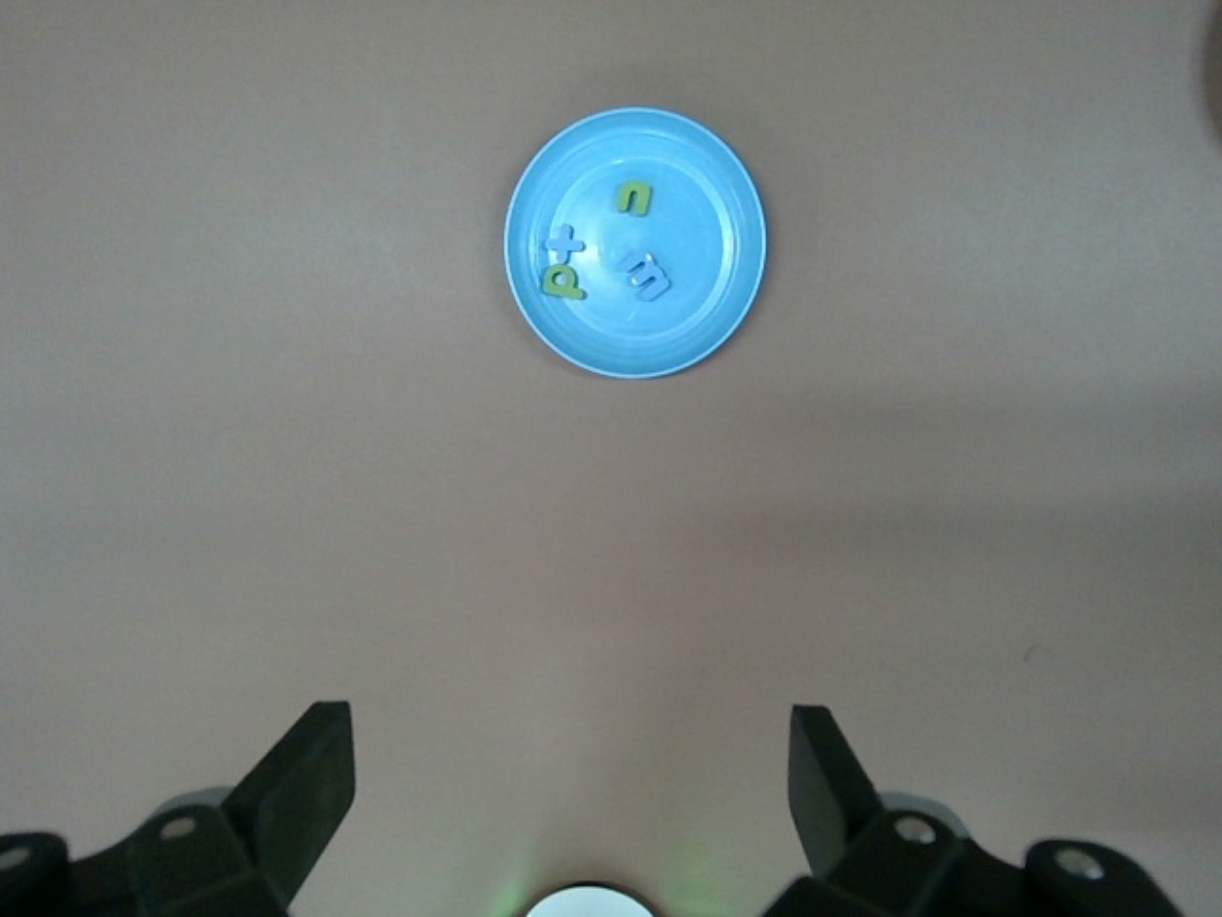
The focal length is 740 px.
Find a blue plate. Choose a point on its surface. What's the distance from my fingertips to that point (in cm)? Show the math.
Where the fingertips would meet: at (570, 746), depth ≈ 16.4 cm
Blue plate: at (699, 289), depth ≈ 58.3 cm
Ahead = object depth - fingertip depth = 58.3 - 16.4 = 41.9 cm
Right of the fingertips ≈ 7.5 cm
Down from the fingertips ≈ -20.2 cm
Straight-line distance = √(ahead² + right² + down²) = √(41.9² + 7.5² + (-20.2)²) = 47.1 cm
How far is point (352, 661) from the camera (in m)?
0.667
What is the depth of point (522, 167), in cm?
57.8
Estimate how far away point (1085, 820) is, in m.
0.662
